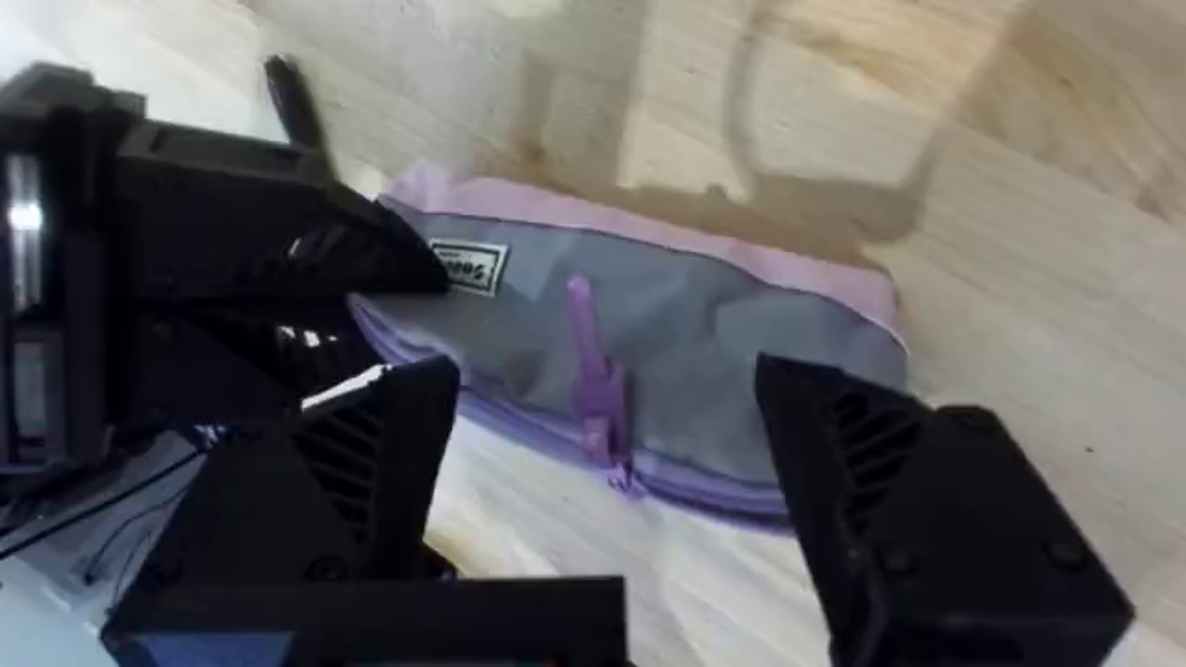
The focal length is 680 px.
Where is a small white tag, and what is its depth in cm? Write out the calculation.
Position in the image: (475, 260)
Edges: (462, 290), (469, 240)
Size in the image = √((469 - 462)² + (290 - 240)²) = 50 px
Actual size ≈ 1.9 cm
Depth = focal length × actual size / size in the image = 680 × 1.9 / 50 = 25.8 cm
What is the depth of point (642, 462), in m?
0.21
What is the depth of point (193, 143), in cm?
19.8
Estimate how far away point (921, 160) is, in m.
0.23
